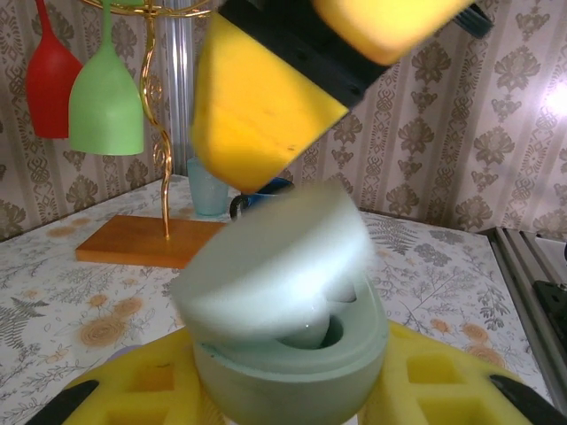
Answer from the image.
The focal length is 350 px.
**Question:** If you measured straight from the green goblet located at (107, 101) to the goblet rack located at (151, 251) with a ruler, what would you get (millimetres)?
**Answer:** Somewhere around 208mm.

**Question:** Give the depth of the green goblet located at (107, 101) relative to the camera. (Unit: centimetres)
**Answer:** About 37.3cm.

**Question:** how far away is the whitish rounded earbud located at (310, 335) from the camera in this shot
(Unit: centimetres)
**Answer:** 6.5cm from the camera.

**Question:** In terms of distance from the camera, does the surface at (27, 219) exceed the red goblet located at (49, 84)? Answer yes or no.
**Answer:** yes

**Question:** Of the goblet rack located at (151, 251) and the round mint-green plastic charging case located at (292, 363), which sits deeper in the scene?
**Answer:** the goblet rack

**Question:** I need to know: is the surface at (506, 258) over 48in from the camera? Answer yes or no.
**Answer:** no

